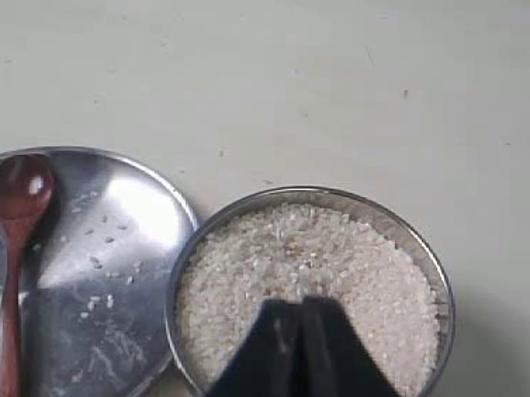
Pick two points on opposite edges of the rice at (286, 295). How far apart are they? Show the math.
Real size: about 12.6 cm
Edge pixels: (179, 288), (434, 307)
Size in pixels = sqrt((434 - 179)^2 + (307 - 288)^2) = 256 px
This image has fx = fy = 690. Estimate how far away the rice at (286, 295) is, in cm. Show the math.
Distance from the camera = focal length * real size / size in pixels = 690 * 12.6 / 256 = 34.0 cm
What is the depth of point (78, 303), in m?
0.395
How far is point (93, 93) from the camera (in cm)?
52.1
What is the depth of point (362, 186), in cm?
47.2
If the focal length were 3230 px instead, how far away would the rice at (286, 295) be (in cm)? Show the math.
Distance from the camera = focal length * real size / size in pixels = 3230 * 12.6 / 256 = 159.0 cm
